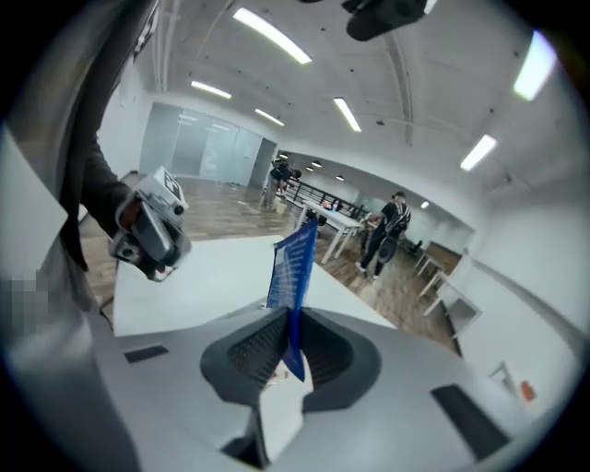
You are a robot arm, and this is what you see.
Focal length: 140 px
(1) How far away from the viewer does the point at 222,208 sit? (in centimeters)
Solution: Close to 267.4 centimeters.
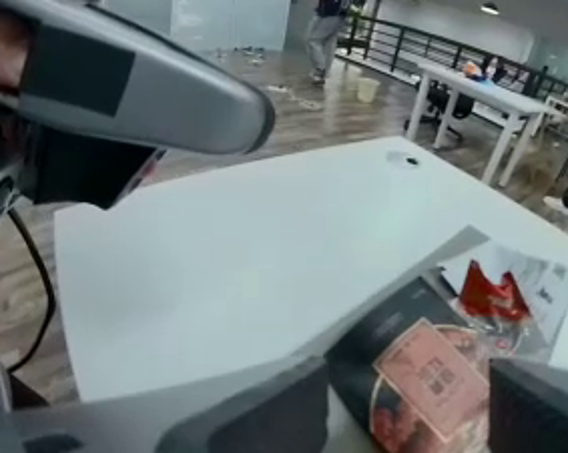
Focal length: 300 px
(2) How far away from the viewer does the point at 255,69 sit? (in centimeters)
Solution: Close to 408.1 centimeters.
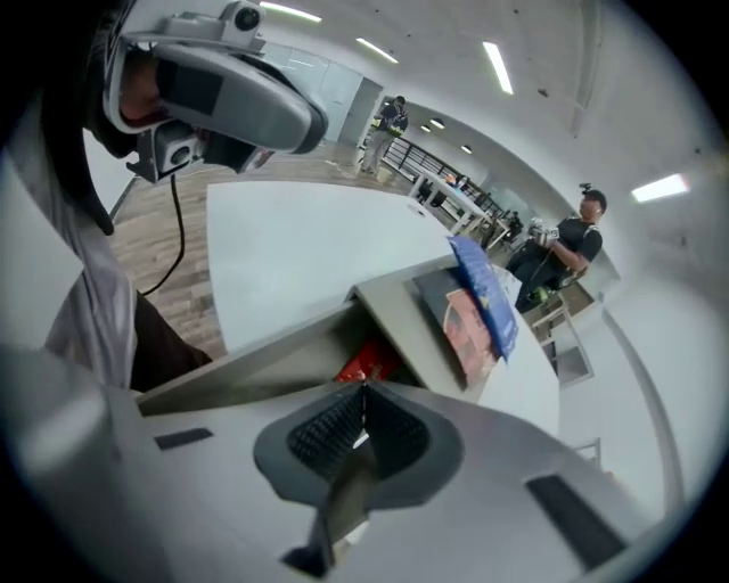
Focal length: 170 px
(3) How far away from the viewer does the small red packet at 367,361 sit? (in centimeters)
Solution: Close to 12.9 centimeters.
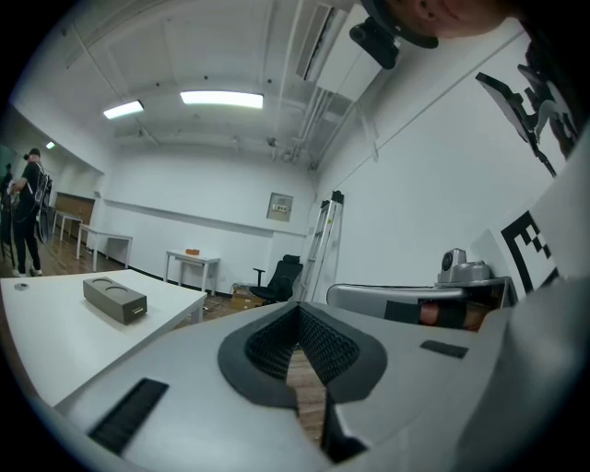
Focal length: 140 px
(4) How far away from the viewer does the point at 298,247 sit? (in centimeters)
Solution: Close to 277.7 centimeters.
